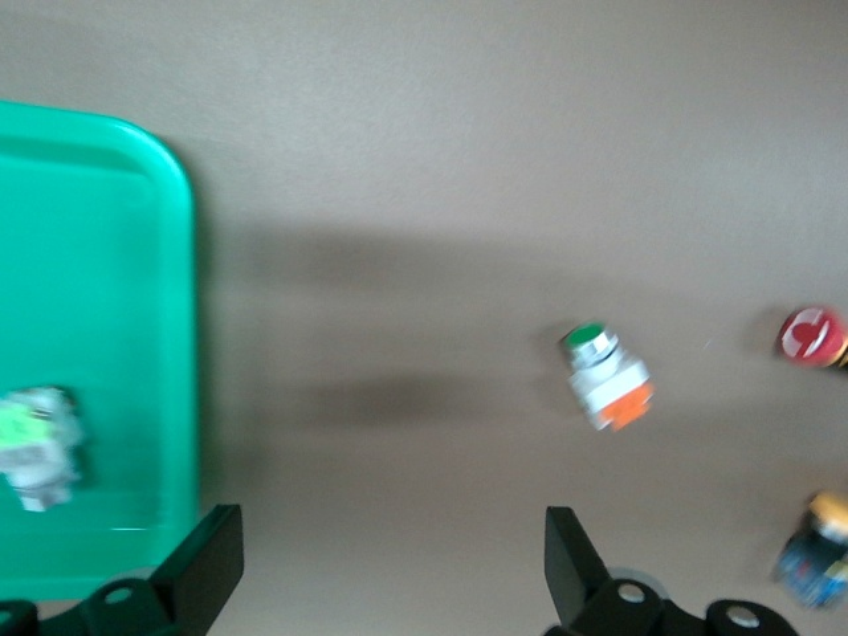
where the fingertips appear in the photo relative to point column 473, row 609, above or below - Above
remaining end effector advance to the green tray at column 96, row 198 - 10.9 cm
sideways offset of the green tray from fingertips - 16.1 cm left
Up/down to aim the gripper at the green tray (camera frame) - Up
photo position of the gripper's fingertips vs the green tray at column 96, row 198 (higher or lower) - Lower
